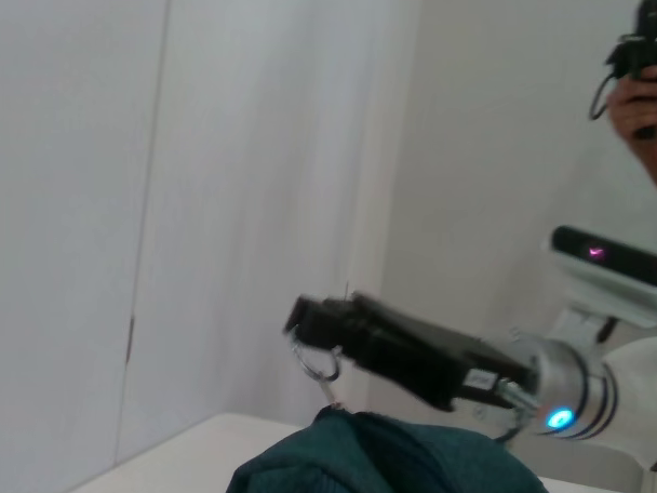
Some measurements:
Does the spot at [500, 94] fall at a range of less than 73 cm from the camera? no
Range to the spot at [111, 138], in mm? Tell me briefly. In this image, the depth of the spot at [111, 138] is roughly 541 mm.
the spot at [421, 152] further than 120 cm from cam yes
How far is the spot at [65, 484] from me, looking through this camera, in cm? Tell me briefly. The distance from the camera to the spot at [65, 484] is 54.3 cm.
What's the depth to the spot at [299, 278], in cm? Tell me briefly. The spot at [299, 278] sits 101.2 cm from the camera.
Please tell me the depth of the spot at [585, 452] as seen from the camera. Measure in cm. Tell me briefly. The distance between the lens and the spot at [585, 452] is 146.9 cm.
